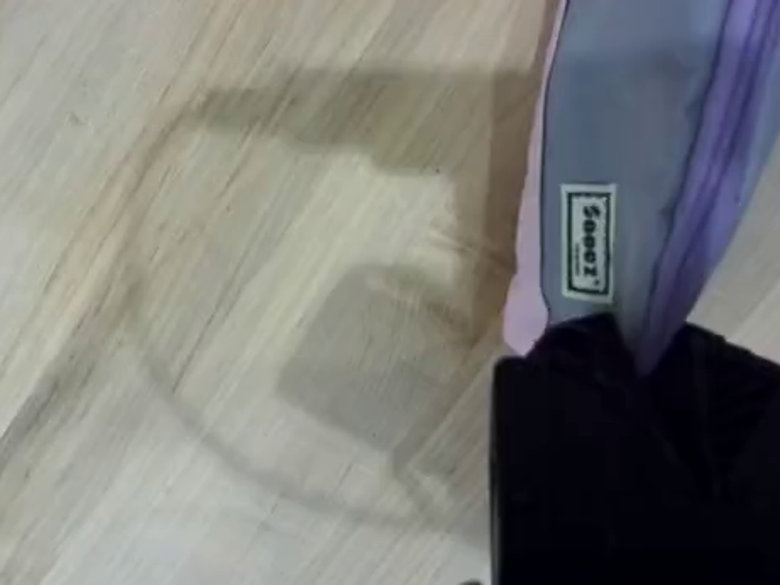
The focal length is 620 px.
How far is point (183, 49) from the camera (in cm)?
23.5
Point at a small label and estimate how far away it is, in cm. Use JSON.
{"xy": [587, 198], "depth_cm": 18.7}
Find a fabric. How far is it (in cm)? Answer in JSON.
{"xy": [674, 51], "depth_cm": 16.9}
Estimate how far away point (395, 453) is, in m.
0.27
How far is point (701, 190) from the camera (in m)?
0.17
